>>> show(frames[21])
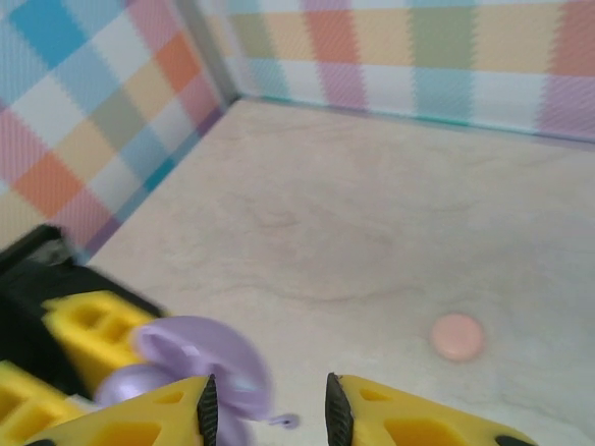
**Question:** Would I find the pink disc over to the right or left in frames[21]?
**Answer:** Right.

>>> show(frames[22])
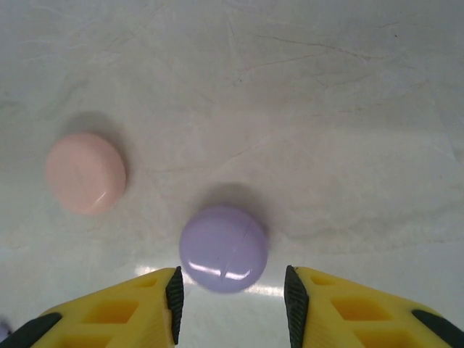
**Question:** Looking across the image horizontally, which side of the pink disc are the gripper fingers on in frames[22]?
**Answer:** Right.

